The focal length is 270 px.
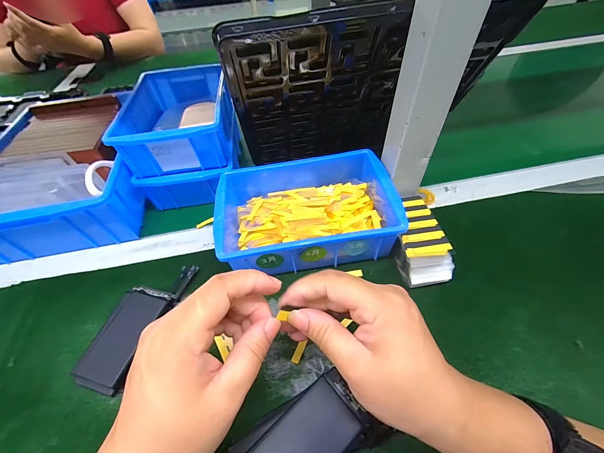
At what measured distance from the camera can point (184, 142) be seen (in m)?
0.318

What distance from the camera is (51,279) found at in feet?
1.085

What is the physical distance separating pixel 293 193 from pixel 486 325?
0.846ft

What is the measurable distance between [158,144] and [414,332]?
330mm

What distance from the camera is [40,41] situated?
659 mm

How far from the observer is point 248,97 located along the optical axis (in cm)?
28.7

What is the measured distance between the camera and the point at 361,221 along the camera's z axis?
0.319 meters

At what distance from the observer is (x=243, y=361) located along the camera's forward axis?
0.152 meters

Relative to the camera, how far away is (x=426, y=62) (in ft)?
0.718

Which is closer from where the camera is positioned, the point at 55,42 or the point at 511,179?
the point at 511,179

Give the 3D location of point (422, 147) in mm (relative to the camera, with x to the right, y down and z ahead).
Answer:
(128, -84, 286)

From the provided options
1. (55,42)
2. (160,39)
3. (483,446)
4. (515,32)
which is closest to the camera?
(483,446)

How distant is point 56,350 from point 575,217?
2.038ft

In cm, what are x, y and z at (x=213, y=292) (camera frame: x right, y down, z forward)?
(-4.7, 3.5, 14.3)

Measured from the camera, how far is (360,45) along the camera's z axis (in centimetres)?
25.5

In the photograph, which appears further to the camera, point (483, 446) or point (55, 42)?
point (55, 42)

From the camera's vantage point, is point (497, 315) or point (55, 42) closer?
point (497, 315)

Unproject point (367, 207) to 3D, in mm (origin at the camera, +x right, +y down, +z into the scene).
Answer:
(83, -25, 340)

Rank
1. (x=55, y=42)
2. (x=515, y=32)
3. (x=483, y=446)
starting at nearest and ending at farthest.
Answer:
(x=483, y=446), (x=515, y=32), (x=55, y=42)

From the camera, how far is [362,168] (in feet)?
1.190

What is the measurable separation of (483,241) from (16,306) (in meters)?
0.556

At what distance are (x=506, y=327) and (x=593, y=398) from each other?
0.240 ft

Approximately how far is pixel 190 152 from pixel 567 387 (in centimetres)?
44.2
